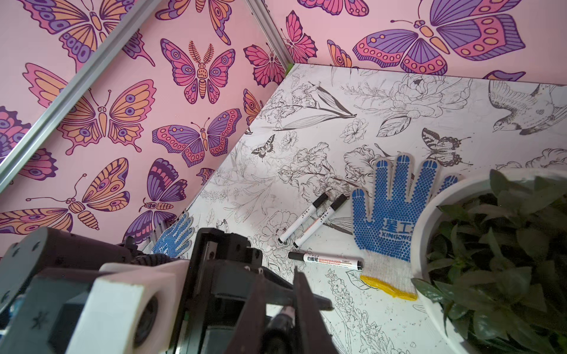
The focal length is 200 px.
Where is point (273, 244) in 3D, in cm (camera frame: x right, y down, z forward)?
(-1.1, 15.0, 44.0)

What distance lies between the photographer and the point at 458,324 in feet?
0.496

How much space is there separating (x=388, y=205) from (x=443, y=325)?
20.6 centimetres

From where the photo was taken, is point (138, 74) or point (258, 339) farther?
point (138, 74)

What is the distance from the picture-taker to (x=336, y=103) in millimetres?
524

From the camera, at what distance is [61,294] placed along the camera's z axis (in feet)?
0.244

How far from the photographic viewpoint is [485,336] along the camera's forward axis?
0.122 meters

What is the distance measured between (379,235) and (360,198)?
0.236 feet

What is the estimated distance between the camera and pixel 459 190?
190 mm

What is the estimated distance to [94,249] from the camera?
15.5 cm

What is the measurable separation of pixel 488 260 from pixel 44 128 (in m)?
0.771

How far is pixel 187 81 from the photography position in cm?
60.4

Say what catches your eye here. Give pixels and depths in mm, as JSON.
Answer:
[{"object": "blue-dotted glove", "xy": [389, 214], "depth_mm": 338}]

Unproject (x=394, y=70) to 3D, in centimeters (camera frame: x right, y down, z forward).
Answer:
(28.3, -23.1, 48.5)

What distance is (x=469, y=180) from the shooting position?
189 millimetres

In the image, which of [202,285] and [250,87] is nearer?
[202,285]

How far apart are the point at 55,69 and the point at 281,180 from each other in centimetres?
56.4

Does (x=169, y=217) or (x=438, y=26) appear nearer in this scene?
(x=438, y=26)
